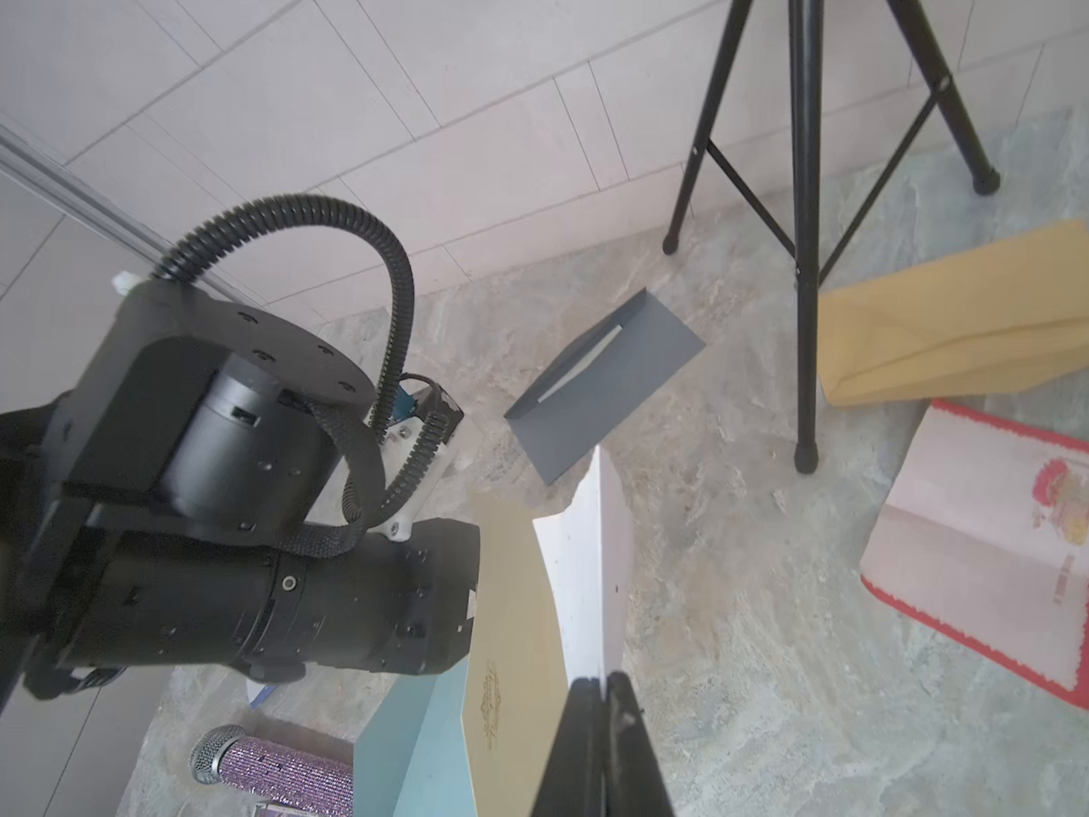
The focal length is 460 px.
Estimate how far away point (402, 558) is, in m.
0.229
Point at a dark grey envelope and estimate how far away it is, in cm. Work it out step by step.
Location: (560, 427)
Endpoints: (523, 448), (672, 313)
Size in the image = √((672 - 523)² + (448 - 313)²) = 201 px
True size ≈ 22.4 cm
Depth = focal length · true size / size in the image = 460 · 22.4 / 201 = 51.3 cm
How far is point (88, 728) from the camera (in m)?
0.568
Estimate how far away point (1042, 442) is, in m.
0.337
